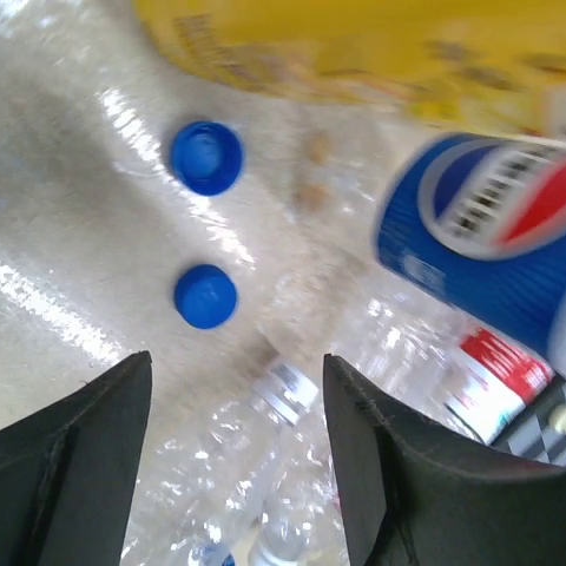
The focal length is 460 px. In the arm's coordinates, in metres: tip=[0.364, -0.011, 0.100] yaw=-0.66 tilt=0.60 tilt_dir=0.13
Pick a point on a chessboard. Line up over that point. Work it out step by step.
Chessboard: at (564, 429)
Where the gripper would land: (163, 271)
Error right in the image ≈ 0.355 m
Error up in the image ≈ -0.209 m
Image right, in the arm's axes = (cos(yaw), sin(yaw)) = (cos(-0.66), sin(-0.66)) = (0.790, -0.613)
Image up, in the arm's axes = (-sin(yaw), cos(yaw)) = (0.613, 0.790)
Move = error right × image right + error up × image up = 0.355 × (0.790, -0.613) + (-0.209) × (0.613, 0.790) = (0.152, -0.383) m
Target = tip + move = (0.364, -0.011) + (0.152, -0.383) = (0.516, -0.394) m
Length of the move = √(0.152² + (-0.383)²) = 0.412 m
Lined up before moving (within 0.02 m)? 0.412 ≥ 0.02, so no
